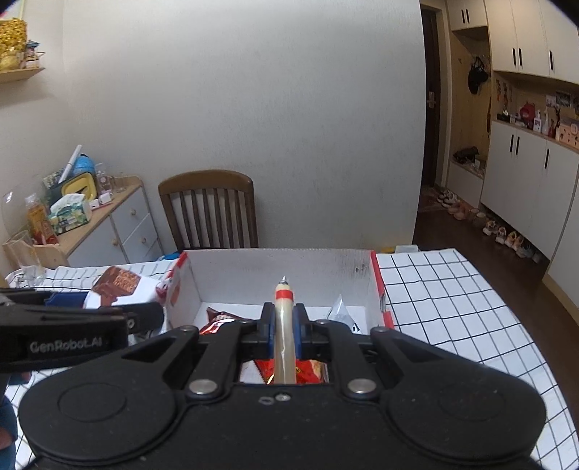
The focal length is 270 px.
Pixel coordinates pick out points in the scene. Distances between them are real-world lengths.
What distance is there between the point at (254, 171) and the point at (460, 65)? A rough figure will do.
About 2.52 m.
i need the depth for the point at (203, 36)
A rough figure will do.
The point at (203, 36) sits about 0.76 m away.
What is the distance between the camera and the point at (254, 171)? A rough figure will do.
The point at (254, 171) sits about 1.07 m away.
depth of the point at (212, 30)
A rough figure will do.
It's roughly 0.75 m from the lens.
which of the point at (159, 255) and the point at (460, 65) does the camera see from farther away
the point at (460, 65)
